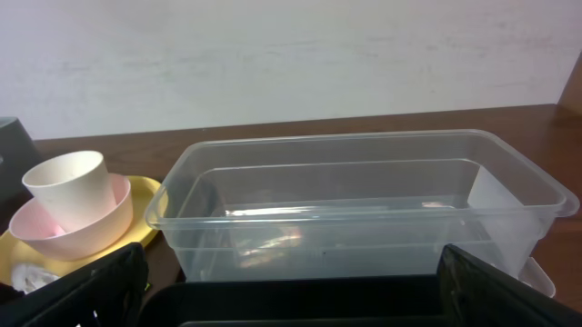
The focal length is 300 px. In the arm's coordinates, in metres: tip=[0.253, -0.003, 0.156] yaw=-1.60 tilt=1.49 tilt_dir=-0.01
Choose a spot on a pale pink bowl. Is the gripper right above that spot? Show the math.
Pale pink bowl: pixel (33, 227)
Spot straight below the gripper: below the image
Offset right in the image ~ -0.291 m
Offset up in the image ~ 0.171 m
Image right, in the arm's axes = (cos(yaw), sin(yaw)) = (cos(-1.60), sin(-1.60)) = (-0.029, -1.000)
Image up, in the arm's axes = (-sin(yaw), cos(yaw)) = (1.000, -0.029)
Move = offset right * image right + offset up * image up = -0.291 * (-0.029, -1.000) + 0.171 * (1.000, -0.029) = (0.179, 0.286) m
New position = tip + move = (0.253, -0.003) + (0.179, 0.286) = (0.432, 0.283) m
Length of the move = sqrt(0.179**2 + 0.286**2) = 0.337 m
Lined up (within 0.02 m)? 0.337 >= 0.02, so no
